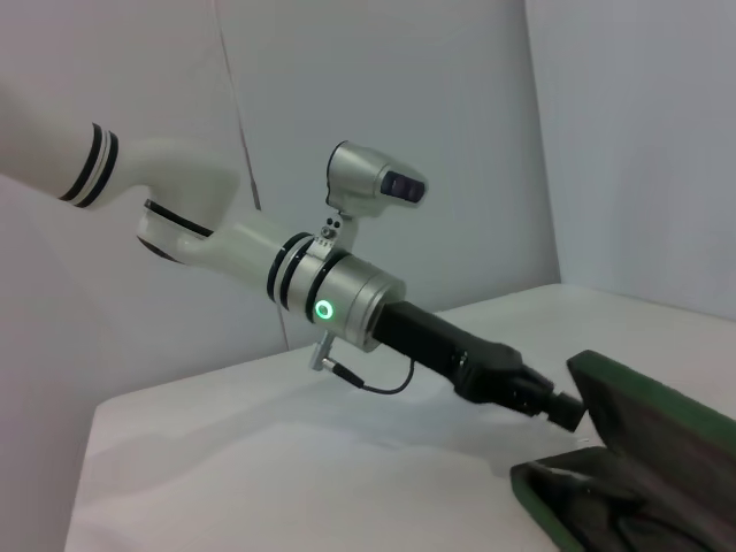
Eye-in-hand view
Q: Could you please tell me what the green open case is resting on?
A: A white table
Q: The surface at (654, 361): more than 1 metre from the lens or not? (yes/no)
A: No.
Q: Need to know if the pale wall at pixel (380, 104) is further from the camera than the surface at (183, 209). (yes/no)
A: Yes.
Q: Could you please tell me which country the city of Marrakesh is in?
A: Marrakesh is in Morocco.
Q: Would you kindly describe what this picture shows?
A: A white and silver robot arm with a black gripper and a mounted camera reaches over a white table towards an open dark green case.
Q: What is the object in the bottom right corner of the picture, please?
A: An open dark green case
